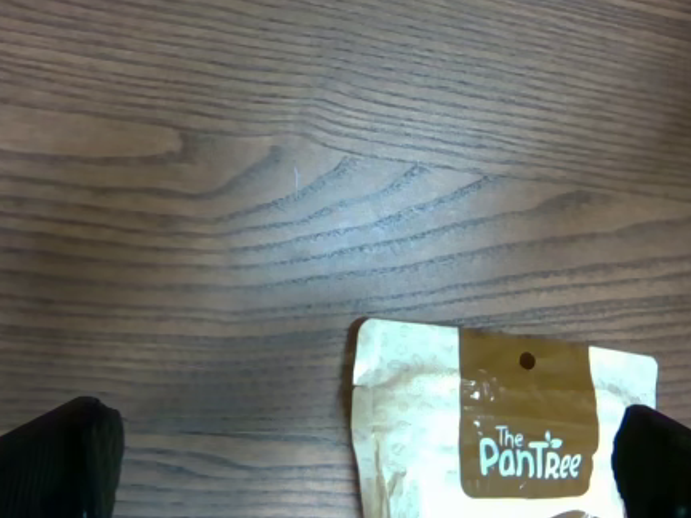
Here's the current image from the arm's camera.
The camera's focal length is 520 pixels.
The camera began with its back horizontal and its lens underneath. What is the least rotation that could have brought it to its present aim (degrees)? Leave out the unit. 10
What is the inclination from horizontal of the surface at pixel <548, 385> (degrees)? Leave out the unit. 26
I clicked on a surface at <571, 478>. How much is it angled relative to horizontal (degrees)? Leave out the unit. 13
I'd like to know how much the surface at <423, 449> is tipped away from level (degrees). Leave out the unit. 19
